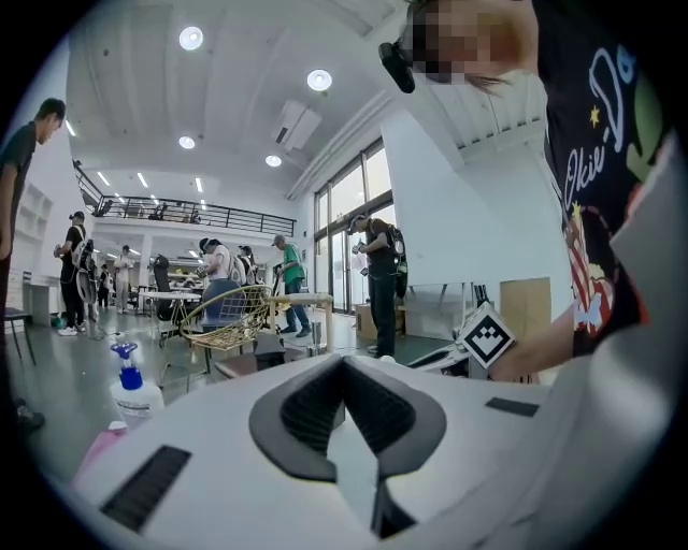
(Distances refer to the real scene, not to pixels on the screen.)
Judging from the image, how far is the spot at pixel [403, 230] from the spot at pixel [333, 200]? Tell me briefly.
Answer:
About 311 cm, straight-line.
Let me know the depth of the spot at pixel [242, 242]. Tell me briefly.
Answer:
The spot at pixel [242, 242] sits about 485 cm away.
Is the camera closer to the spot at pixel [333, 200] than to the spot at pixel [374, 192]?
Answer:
no
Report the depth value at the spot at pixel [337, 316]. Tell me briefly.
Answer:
About 392 cm from the camera.
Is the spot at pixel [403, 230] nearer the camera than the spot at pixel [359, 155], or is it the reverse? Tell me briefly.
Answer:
The spot at pixel [403, 230].
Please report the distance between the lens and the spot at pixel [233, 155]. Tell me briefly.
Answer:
424 cm or so.
